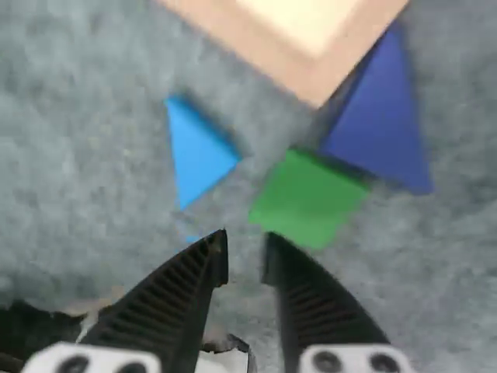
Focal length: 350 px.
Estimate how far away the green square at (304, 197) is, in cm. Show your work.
Actual span ≈ 3.7 cm
Edges: (267, 178), (346, 219)
Apparent span = √((346 - 267)² + (219 - 178)²) = 89 px
Distance = focal length × actual span / apparent span = 350 × 3.7 / 89 = 14.6 cm
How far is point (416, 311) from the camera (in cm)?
18.3
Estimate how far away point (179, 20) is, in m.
0.116
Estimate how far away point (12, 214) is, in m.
0.166
